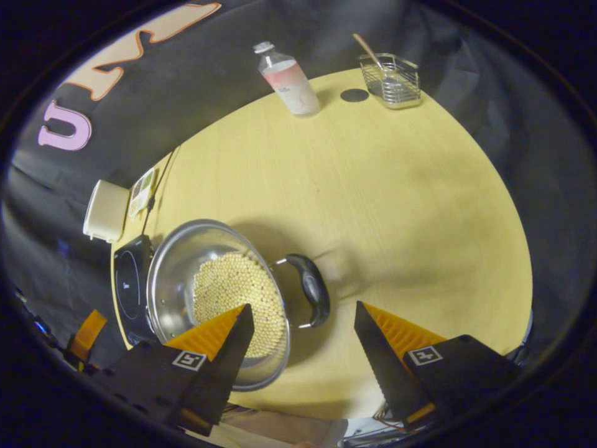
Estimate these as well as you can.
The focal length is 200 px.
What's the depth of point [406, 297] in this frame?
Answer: Looks like 18.8 centimetres.
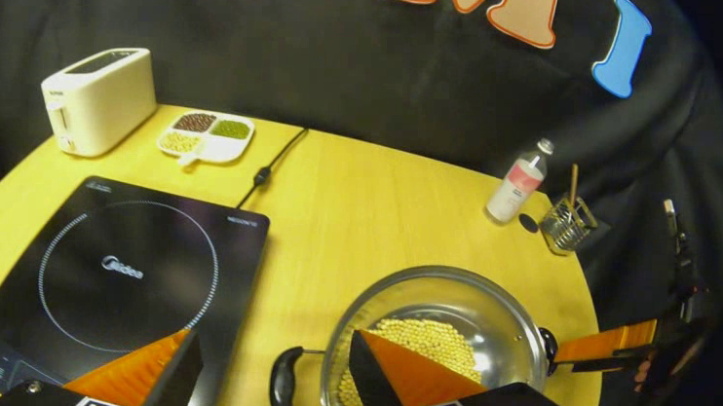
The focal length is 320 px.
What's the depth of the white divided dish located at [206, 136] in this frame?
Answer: Looks like 47.6 centimetres.
